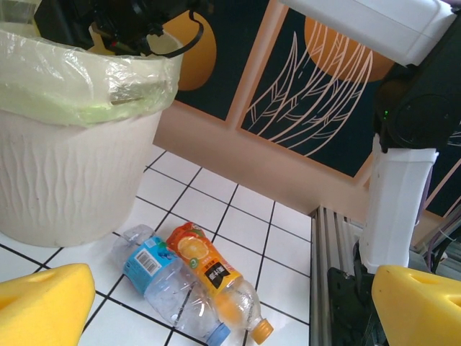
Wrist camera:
real length of the blue label at (153, 256)?
A. 2 cm
B. 7 cm
C. 4 cm
D. 1 cm
B
